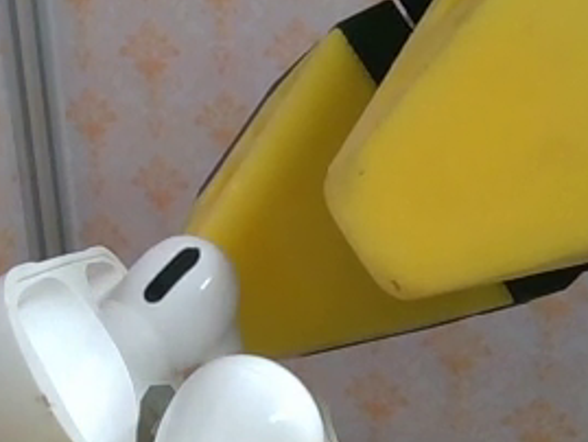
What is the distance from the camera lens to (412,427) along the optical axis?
77.9cm

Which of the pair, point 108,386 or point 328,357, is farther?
point 328,357

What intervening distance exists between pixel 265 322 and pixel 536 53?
0.206 ft

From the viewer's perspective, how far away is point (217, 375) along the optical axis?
7.2 centimetres

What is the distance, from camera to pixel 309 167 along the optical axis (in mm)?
139

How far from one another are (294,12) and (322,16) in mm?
25

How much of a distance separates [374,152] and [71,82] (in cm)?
76.4

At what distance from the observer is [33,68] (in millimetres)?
788

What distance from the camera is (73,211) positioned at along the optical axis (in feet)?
2.784

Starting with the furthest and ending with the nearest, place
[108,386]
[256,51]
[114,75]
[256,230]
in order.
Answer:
[114,75]
[256,51]
[256,230]
[108,386]

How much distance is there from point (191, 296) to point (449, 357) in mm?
677

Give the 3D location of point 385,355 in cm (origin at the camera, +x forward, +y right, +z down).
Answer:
(76.8, 8.0, 12.0)

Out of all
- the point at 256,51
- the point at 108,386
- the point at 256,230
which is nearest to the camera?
the point at 108,386

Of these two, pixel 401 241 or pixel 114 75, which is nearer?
pixel 401 241

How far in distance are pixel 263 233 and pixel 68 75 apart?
2.347 ft

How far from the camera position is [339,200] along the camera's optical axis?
0.085 m

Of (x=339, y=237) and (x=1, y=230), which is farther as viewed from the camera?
(x=1, y=230)

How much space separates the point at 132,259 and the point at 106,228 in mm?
40

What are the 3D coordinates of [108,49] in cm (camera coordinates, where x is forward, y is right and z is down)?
(77.7, -17.0, -15.6)

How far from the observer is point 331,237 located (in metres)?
0.137

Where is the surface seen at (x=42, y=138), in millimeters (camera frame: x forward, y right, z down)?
(809, -241, -78)

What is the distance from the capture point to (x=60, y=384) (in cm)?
6.6

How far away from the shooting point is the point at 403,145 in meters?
0.081
